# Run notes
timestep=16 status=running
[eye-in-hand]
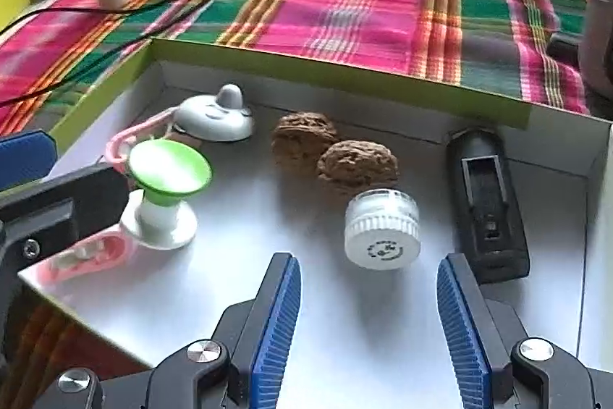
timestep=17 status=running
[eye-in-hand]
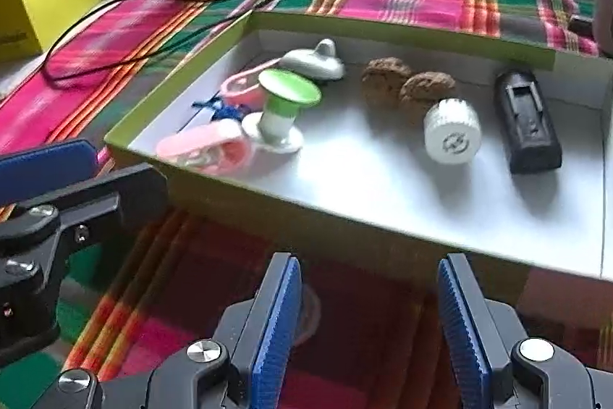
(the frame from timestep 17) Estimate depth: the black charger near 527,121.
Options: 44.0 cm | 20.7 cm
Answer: 20.7 cm
